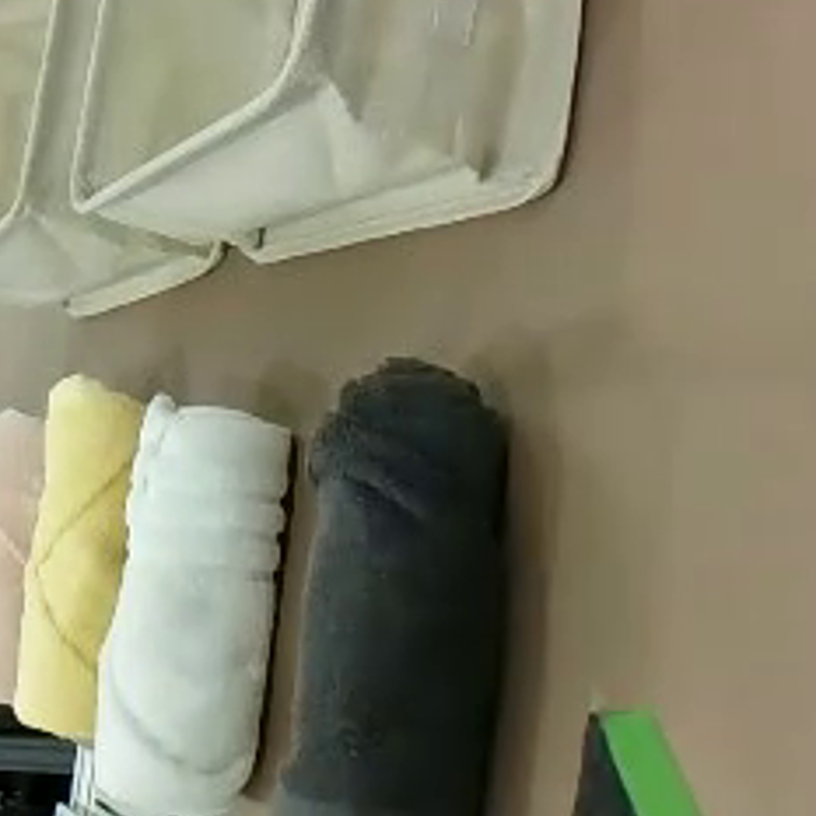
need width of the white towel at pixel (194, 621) 7.8 cm
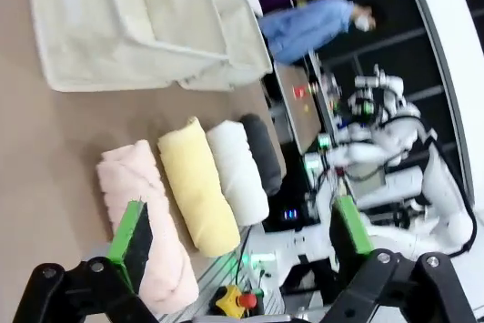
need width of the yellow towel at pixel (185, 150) 7.5 cm
